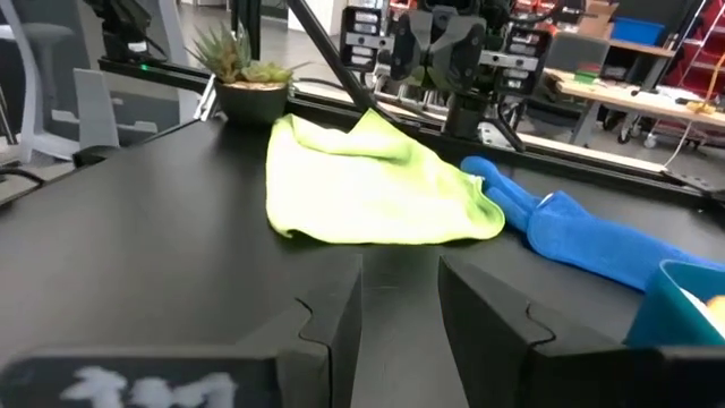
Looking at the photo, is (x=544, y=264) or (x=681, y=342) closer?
(x=681, y=342)

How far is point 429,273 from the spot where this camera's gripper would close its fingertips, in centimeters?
20.1

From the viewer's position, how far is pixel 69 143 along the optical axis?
3.589 ft

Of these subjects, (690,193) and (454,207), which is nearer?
(454,207)

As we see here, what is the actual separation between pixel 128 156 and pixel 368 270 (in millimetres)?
289

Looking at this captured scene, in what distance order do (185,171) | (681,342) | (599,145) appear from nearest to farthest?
(681,342) → (185,171) → (599,145)

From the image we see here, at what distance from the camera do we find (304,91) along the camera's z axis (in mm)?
638

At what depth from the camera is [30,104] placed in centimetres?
109.1

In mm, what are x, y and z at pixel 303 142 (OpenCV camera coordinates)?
(-79, -83, 479)

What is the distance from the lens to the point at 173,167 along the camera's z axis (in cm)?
38.5

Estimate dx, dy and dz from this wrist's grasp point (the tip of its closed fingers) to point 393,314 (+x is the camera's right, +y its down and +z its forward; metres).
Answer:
(0.010, 0.058, 0.150)

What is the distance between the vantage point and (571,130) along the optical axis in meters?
2.250

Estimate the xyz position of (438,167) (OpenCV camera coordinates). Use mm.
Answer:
(90, -47, 448)

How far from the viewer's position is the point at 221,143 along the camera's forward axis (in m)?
0.451

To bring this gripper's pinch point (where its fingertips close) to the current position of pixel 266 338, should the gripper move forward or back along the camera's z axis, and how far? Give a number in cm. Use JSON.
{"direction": "back", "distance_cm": 4.9}

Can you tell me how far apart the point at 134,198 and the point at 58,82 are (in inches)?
43.05

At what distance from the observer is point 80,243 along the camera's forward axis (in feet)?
0.890

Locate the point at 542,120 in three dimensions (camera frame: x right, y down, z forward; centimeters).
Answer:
(114.2, -54.9, 236.5)

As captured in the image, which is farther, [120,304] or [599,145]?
[599,145]

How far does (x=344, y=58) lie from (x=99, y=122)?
1032 millimetres

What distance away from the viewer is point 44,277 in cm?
24.0

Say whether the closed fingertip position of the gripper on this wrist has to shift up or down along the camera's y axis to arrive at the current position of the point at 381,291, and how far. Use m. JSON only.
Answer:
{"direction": "down", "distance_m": 0.045}

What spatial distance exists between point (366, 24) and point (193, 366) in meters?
0.352

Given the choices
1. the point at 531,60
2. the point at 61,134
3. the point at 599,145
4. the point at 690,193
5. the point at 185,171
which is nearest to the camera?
the point at 531,60

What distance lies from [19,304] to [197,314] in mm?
102

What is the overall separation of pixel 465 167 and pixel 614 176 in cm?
24.5

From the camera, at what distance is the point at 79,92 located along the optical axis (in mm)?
1020
